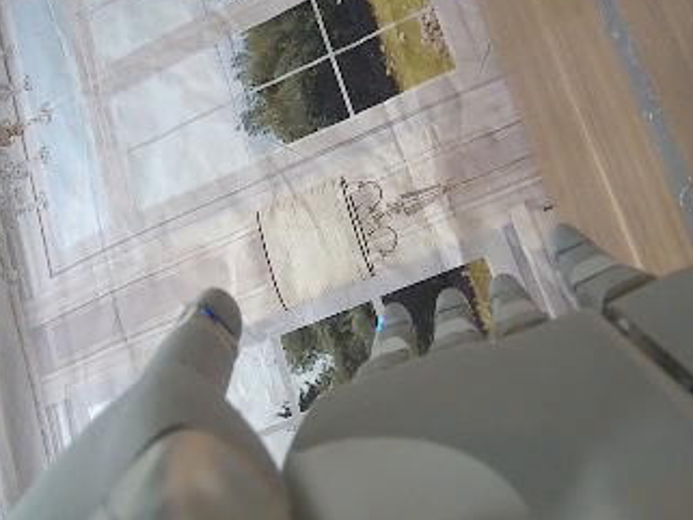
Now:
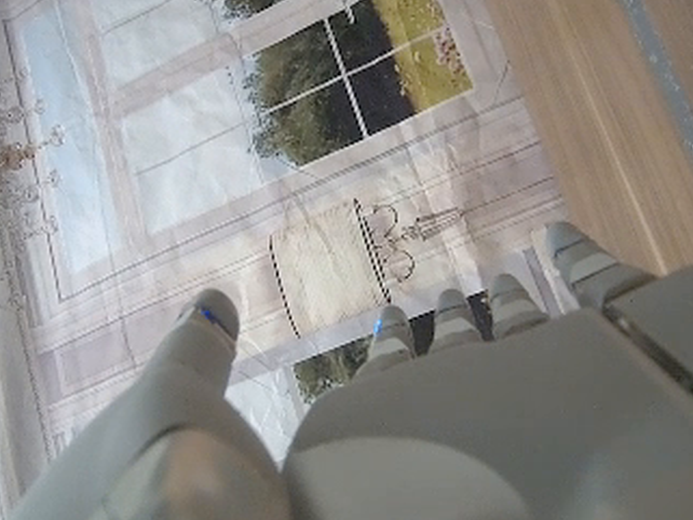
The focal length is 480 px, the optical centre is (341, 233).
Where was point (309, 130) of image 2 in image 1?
[297, 108]
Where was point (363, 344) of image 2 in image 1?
[348, 316]
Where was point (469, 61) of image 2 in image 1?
[453, 42]
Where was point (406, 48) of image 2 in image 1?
[392, 28]
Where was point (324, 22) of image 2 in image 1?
[311, 2]
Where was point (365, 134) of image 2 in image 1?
[351, 113]
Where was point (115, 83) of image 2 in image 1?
[104, 60]
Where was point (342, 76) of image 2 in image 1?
[329, 55]
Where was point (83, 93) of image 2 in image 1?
[72, 71]
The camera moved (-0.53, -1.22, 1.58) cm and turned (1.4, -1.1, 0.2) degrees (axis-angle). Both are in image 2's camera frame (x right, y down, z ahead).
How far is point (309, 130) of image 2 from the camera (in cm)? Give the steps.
Same point in image 1: (297, 108)
Lens distortion: small, but non-square pixels can throw off triangulation
Depth ≈ 56.3 cm
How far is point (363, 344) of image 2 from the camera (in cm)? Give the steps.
Same point in image 1: (348, 316)
Lens distortion: small, but non-square pixels can throw off triangulation
Depth ≈ 51.4 cm
